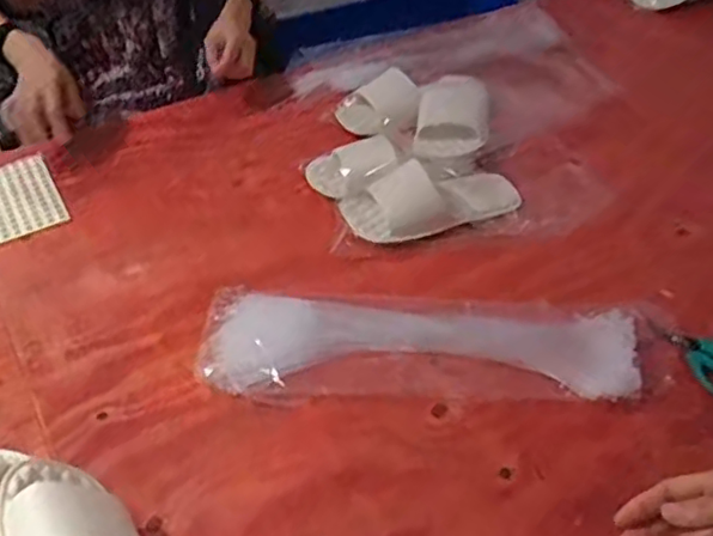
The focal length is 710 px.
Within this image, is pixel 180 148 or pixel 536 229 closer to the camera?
pixel 536 229

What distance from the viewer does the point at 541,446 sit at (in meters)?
0.650

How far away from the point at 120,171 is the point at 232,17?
0.917 ft

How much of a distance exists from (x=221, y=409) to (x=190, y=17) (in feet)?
2.443

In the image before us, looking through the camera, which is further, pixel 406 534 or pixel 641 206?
pixel 641 206

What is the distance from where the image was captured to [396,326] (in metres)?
0.747

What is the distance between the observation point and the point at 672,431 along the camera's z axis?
0.653 metres

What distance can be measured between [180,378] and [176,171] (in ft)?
1.217

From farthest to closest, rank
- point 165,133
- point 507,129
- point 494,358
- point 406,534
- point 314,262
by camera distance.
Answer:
point 507,129 → point 165,133 → point 314,262 → point 494,358 → point 406,534

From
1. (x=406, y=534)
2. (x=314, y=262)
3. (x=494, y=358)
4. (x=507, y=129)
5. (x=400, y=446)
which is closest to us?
(x=406, y=534)

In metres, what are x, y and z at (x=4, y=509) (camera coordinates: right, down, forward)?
(-0.261, 0.178, 0.528)

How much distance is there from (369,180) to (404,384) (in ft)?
0.993

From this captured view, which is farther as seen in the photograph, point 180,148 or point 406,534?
point 180,148

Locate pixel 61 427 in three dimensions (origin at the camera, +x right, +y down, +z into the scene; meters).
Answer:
(-0.282, 0.152, 0.682)

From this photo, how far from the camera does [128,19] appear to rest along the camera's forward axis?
113.5cm

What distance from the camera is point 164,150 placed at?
1.023 meters

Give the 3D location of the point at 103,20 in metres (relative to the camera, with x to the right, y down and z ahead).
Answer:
(-0.401, -0.392, 1.133)

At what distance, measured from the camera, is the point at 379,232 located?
0.856 meters

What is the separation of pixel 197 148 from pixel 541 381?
587 millimetres

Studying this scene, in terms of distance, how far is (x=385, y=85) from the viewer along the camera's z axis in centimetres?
103.4

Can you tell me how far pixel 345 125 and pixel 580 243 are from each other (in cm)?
38.2

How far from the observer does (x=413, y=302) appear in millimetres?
773

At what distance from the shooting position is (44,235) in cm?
88.7
